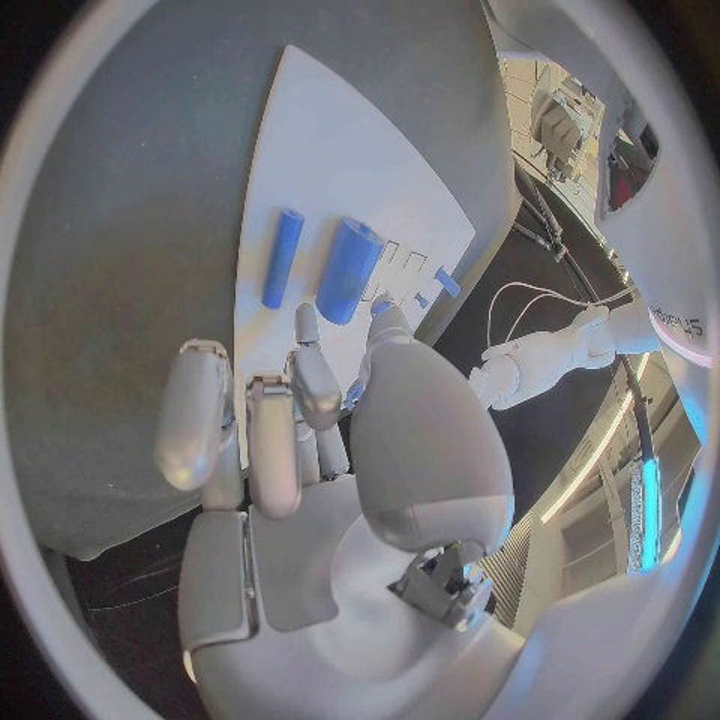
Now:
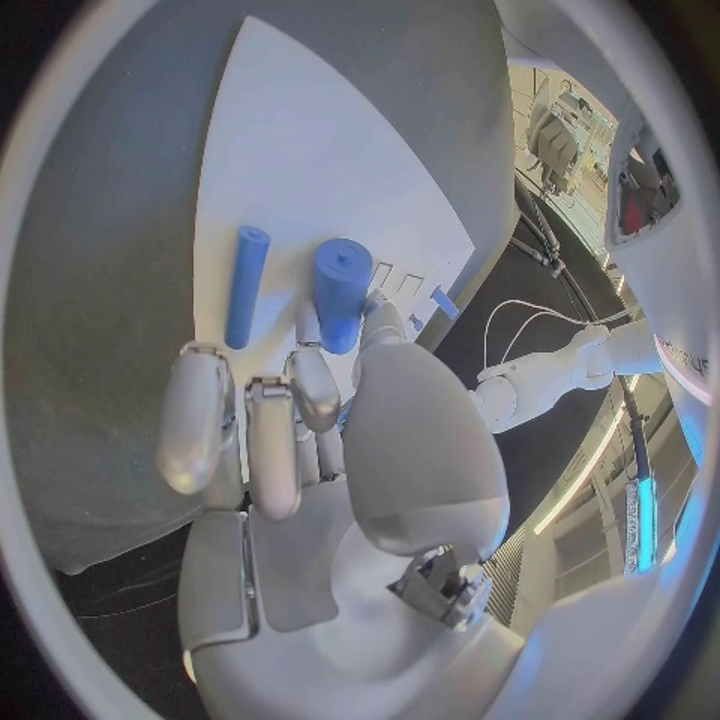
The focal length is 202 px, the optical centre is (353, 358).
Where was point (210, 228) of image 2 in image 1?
[257, 208]
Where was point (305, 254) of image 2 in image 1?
[328, 232]
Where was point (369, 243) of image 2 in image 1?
[379, 226]
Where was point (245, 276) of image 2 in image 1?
[285, 245]
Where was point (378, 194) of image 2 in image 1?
[386, 183]
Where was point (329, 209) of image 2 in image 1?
[347, 196]
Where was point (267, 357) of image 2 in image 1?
[292, 323]
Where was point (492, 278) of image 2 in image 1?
[496, 262]
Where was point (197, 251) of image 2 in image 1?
[245, 225]
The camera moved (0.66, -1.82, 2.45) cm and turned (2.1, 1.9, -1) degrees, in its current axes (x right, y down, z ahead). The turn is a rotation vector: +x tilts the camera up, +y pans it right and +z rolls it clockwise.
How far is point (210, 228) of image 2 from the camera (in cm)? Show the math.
Same point in image 1: (257, 208)
Lens distortion: too large to triangulate
Depth ~ 6.5 cm
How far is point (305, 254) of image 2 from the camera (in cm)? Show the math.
Same point in image 1: (328, 232)
Lens distortion: too large to triangulate
Depth ~ 10.8 cm
